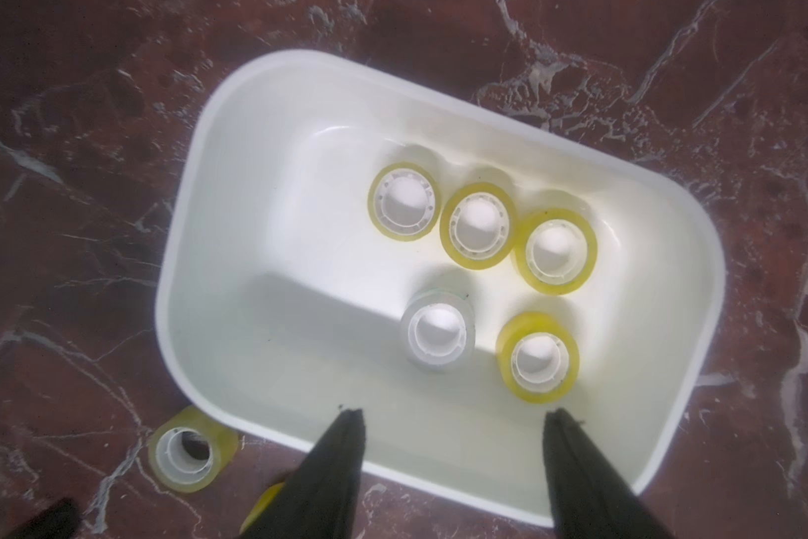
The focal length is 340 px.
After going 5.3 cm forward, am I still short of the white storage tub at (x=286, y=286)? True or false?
true
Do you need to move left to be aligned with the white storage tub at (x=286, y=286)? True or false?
true
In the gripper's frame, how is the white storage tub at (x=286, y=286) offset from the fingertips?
left by 10.7 cm, then down by 3.4 cm, then forward by 11.4 cm
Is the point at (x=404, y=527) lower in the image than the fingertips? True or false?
true
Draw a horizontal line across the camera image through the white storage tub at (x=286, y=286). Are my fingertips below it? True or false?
true
